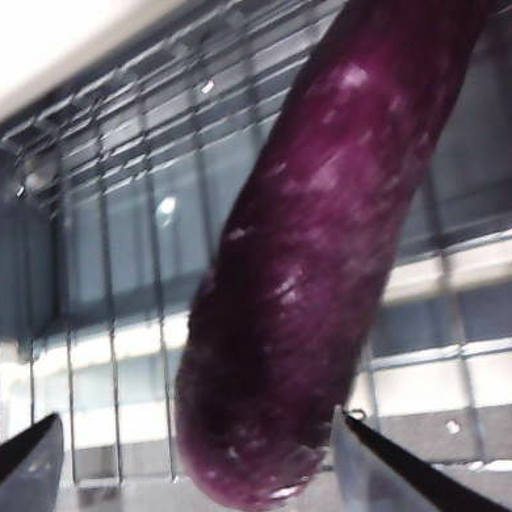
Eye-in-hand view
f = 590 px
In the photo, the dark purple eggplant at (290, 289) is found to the right of the gripper.
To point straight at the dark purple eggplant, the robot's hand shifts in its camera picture up.
